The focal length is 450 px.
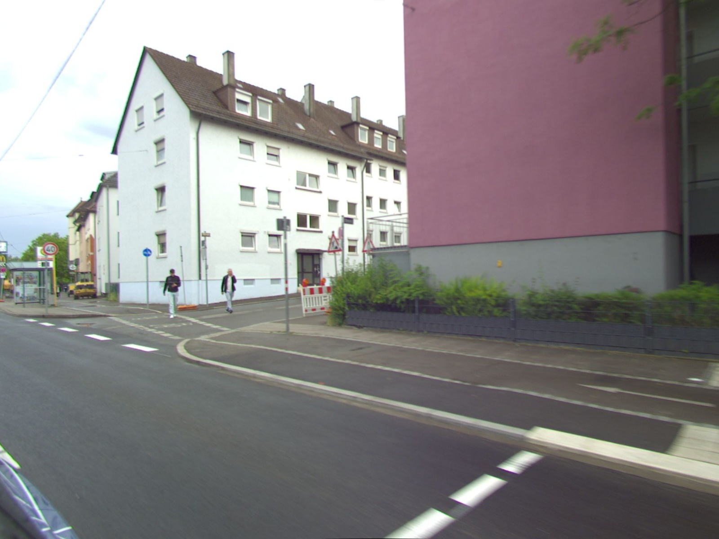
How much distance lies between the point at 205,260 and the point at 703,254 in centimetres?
2014

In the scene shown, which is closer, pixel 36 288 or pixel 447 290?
pixel 447 290

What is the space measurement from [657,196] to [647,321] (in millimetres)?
2368

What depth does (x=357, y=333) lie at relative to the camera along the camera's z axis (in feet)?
35.4

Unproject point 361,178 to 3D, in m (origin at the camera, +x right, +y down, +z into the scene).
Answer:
(0.22, -6.62, 33.54)

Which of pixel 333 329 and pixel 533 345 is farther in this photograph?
pixel 333 329

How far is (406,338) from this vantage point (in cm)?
989

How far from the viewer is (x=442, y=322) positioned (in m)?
10.6

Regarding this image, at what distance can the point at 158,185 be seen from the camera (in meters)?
26.4

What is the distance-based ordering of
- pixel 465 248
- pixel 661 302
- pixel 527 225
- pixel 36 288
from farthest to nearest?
pixel 36 288
pixel 465 248
pixel 527 225
pixel 661 302

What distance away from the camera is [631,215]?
27.9 ft

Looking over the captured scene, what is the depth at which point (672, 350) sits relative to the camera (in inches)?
287

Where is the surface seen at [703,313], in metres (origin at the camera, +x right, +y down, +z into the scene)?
(5.94, 0.74, 7.44)

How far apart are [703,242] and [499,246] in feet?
15.8

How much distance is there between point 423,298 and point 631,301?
15.6 ft

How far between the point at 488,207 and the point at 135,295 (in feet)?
83.0

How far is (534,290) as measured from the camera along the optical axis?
930cm

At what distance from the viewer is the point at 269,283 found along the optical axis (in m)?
27.4

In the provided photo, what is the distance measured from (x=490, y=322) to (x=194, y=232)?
61.3ft

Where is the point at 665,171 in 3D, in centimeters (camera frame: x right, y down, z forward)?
(574, -178, 811)

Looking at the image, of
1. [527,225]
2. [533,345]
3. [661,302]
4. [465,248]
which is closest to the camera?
[661,302]

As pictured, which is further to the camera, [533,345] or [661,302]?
[533,345]

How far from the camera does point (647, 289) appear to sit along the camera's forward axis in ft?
27.4
